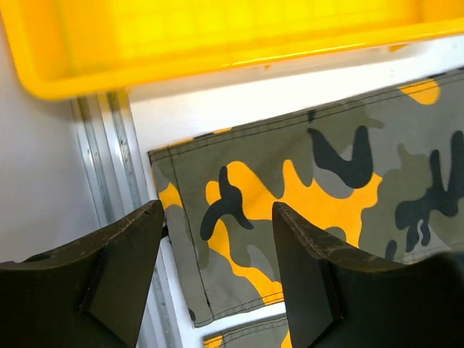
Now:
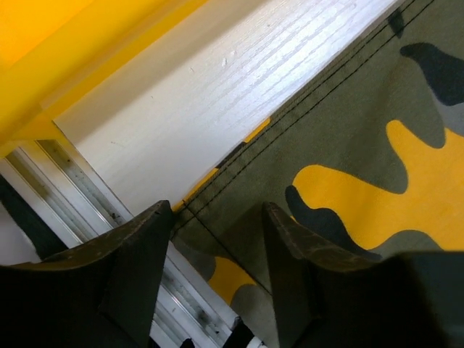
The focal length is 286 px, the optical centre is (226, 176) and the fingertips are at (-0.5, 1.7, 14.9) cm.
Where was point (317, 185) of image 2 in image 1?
[238, 173]
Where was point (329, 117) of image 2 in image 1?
[260, 143]
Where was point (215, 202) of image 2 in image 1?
[183, 154]
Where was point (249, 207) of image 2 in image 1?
[199, 166]
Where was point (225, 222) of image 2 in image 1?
[183, 167]
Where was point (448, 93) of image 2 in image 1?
[321, 161]
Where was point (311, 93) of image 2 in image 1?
[257, 126]
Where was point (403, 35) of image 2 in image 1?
[311, 122]
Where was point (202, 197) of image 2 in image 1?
[178, 149]
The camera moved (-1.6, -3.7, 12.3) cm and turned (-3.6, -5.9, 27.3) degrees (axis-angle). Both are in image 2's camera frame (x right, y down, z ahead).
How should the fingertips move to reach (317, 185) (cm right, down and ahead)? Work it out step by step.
Same point in image 1: (238, 173)
Lens distortion: small
With the camera's turn undone = (238, 173) rotated by (3.6, 5.9, -27.3) degrees = (260, 143)
Shift in x = 260 - 317 = -57 px
Pixels from centre = 260 - 226 = 34 px
Depth = (focal length × move right - pixels from centre × move ahead) / shift = (286 × (-1.6) - 34 × 12.3) / (-57) = (-457.6 - 418.2) / (-57) = -875.8 / (-57) = 15.4 cm
Right of the camera = (x - centre x) × depth / focal length = (317 - 226) × 15.4 / 286 = 4.9 cm
Down from the camera = (y - centre y) × depth / focal length = (185 - 176) × 15.4 / 286 = 0.5 cm
From the fingertips = (right, down, depth) - fingertips = (4.9, 0.5, 15.4) - (-0.5, 1.7, 14.9) = (5.4, -1.2, 0.5) cm
If I closed now, would that point be between the fingertips? no
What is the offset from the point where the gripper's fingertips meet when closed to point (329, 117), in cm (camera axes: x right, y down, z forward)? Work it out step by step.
Same point in image 1: (260, 143)
Lens distortion: small
With the camera's turn undone = (260, 143) rotated by (3.6, 5.9, -27.3) degrees = (266, 105)
Shift in x = 266 - 329 = -63 px
Pixels from centre = 266 - 226 = 40 px
Depth = (focal length × move right - pixels from centre × move ahead) / shift = (286 × (-1.6) - 40 × 12.3) / (-63) = (-457.6 - 492) / (-63) = -949.6 / (-63) = 15.1 cm
Right of the camera = (x - centre x) × depth / focal length = (329 - 226) × 15.1 / 286 = 5.4 cm
Down from the camera = (y - centre y) × depth / focal length = (117 - 176) × 15.1 / 286 = -3.1 cm
From the fingertips = (right, down, depth) - fingertips = (5.4, -3.1, 15.1) - (-0.5, 1.7, 14.9) = (5.9, -4.8, 0.2) cm
If I closed now, would that point be between the fingertips? no
